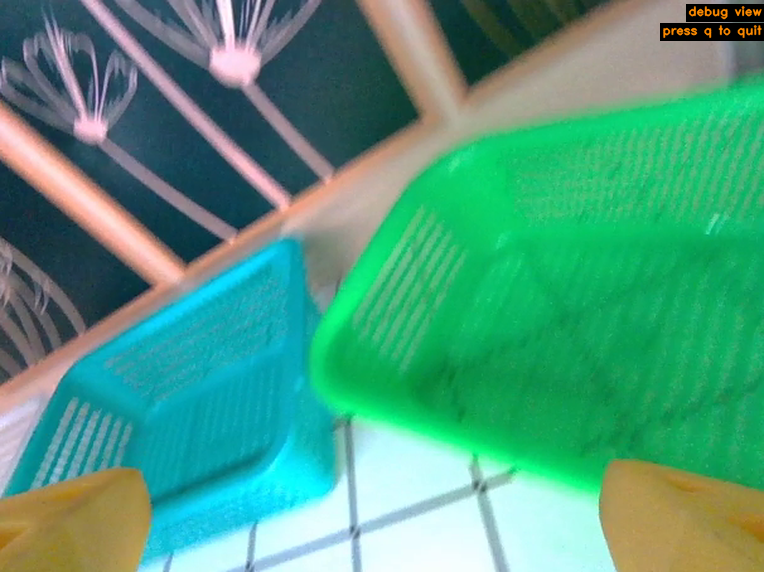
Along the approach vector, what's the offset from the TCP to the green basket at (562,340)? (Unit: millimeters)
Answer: ~248 mm
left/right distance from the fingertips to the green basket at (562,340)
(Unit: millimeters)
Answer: right 146 mm
